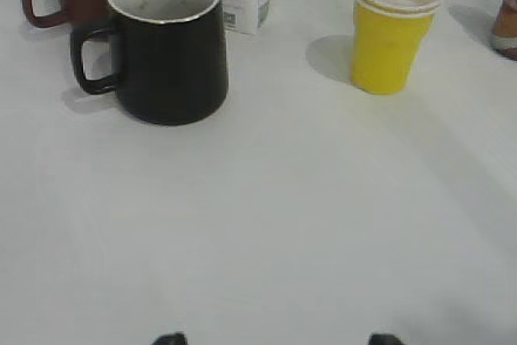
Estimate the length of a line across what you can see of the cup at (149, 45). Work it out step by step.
Actual size: about 10.7 cm
Endpoints: (70, 52), (223, 40)
Size in the image = sqrt((223 - 70)^2 + (52 - 40)^2) = 153 px
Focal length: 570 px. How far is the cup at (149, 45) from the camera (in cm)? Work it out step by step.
Depth = focal length * actual size / size in the image = 570 * 10.7 / 153 = 39.9 cm
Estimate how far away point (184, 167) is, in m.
0.412
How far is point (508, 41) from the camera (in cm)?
52.2
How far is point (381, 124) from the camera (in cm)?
45.5
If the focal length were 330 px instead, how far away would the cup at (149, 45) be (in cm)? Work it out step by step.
Depth = focal length * actual size / size in the image = 330 * 10.7 / 153 = 23.1 cm
